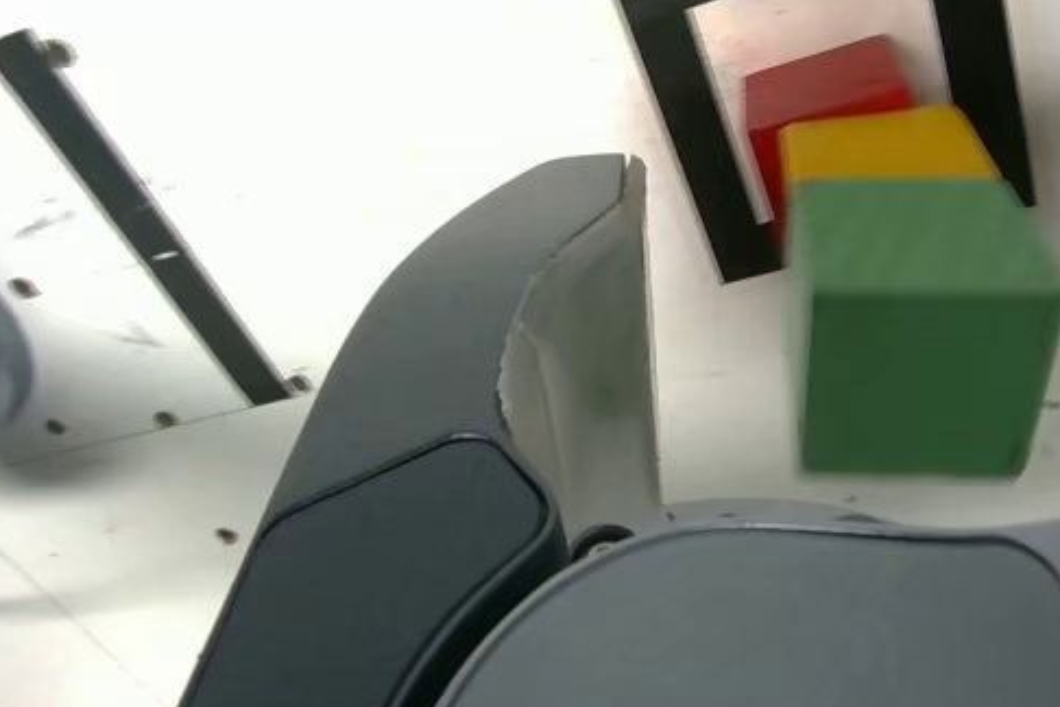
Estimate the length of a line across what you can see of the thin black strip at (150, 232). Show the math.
Physical size ≈ 14.9 cm
Edge pixels: (2, 38), (278, 400)
Size in pixels = √((278 - 2)² + (400 - 38)²) = 455 px
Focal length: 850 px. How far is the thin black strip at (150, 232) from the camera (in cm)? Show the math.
Depth = focal length × physical size / size in pixels = 850 × 14.9 / 455 = 27.8 cm
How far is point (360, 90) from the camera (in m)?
0.25
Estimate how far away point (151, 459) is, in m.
0.35
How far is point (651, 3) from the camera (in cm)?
23.1
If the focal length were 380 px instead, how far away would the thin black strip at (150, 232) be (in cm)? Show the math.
Depth = focal length × physical size / size in pixels = 380 × 14.9 / 455 = 12.4 cm
